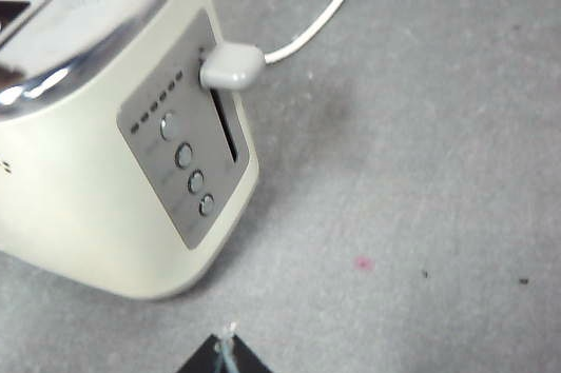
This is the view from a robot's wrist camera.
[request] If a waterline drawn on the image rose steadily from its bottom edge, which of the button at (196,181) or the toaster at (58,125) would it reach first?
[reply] The button.
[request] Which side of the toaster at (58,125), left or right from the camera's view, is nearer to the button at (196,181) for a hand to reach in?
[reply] Right.
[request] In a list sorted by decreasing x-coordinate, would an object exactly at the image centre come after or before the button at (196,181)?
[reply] Before.
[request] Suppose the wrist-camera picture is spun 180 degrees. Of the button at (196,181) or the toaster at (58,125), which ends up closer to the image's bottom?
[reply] The toaster.
